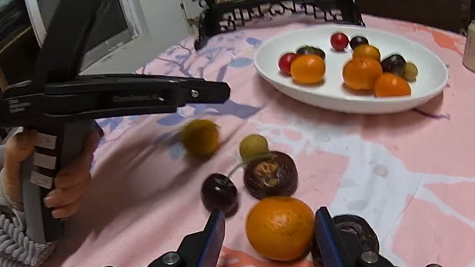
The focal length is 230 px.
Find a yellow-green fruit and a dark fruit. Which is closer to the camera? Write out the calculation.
Yellow-green fruit: at (200, 138), depth ~ 19.6 cm
Dark fruit: at (271, 175), depth ~ 16.3 cm
Comparison: 16.3 < 19.6
Closer: dark fruit
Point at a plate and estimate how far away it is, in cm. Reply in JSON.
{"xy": [330, 95], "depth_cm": 18.8}
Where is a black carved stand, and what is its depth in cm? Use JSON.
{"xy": [327, 5], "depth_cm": 44.5}
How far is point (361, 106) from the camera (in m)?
0.19
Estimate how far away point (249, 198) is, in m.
0.17
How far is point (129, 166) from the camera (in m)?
0.22
